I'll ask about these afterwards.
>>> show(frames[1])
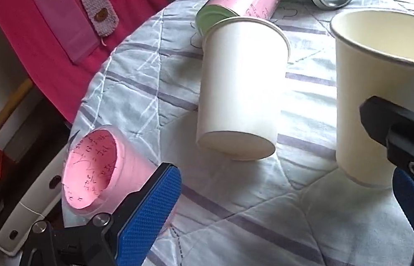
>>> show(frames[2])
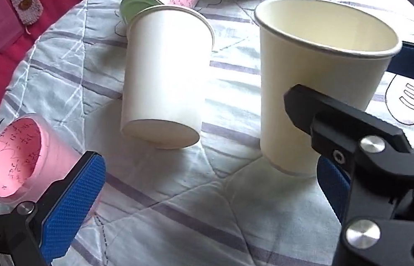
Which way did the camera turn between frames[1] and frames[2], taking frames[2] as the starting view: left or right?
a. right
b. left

b

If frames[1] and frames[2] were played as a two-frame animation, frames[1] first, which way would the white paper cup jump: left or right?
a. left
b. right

a

